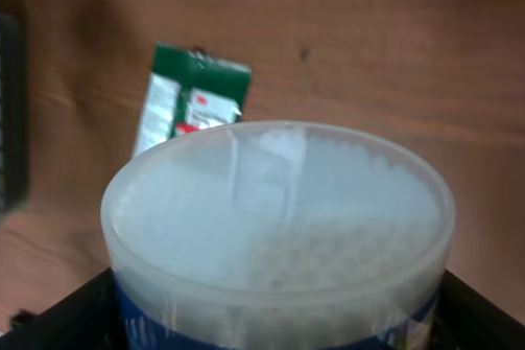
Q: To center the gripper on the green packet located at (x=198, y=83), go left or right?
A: left
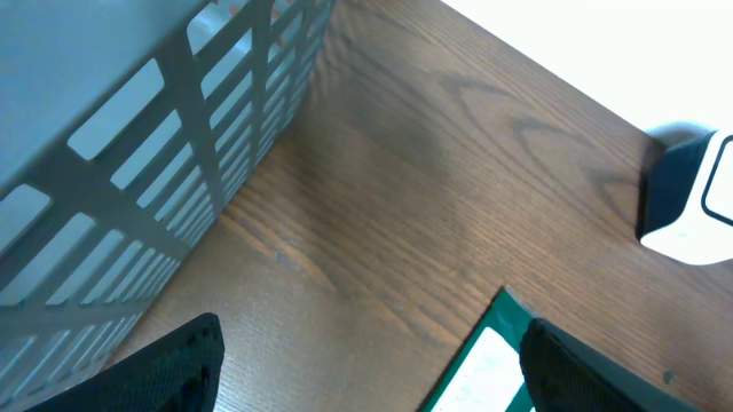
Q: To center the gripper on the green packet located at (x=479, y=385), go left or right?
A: right
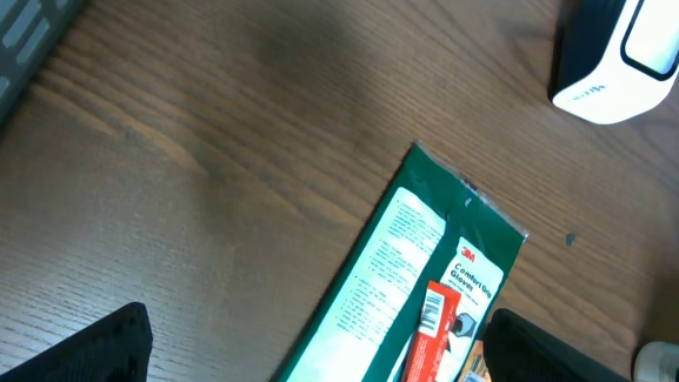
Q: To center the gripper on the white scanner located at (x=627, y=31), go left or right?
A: right
